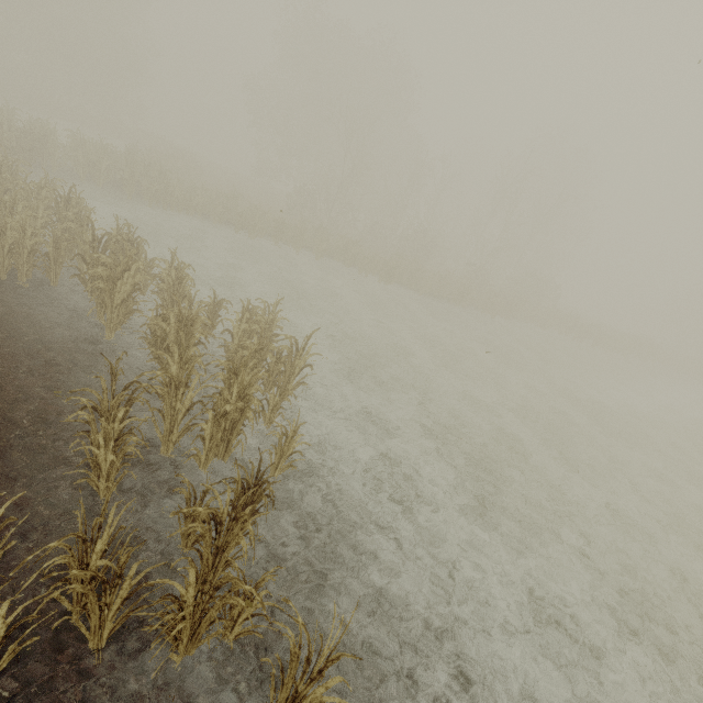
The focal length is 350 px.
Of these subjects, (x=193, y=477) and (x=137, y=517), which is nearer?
(x=137, y=517)

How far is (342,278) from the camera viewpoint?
68.2ft

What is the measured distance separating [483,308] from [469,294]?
1.82 m

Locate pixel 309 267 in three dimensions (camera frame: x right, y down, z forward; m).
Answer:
(-2.43, -4.83, 20.22)

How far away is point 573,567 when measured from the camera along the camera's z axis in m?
7.36

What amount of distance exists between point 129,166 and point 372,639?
23.6 meters

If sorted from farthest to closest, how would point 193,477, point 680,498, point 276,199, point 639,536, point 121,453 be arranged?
point 276,199
point 680,498
point 639,536
point 193,477
point 121,453

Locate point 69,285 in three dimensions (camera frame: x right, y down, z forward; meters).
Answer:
(-7.47, -1.76, 9.32)

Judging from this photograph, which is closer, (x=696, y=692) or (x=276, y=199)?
(x=696, y=692)

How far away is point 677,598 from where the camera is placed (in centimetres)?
780

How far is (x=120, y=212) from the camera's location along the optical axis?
1625 centimetres

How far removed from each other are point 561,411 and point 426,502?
10.9 metres

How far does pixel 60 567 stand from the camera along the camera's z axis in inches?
160

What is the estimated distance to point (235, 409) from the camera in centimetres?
574

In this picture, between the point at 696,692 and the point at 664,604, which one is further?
the point at 664,604

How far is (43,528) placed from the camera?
432cm

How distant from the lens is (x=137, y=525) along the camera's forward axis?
15.7 ft

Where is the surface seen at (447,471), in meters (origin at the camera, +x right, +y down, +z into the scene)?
(2.32, 2.91, 8.50)

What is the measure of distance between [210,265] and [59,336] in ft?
26.1

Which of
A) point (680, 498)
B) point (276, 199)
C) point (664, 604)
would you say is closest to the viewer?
point (664, 604)
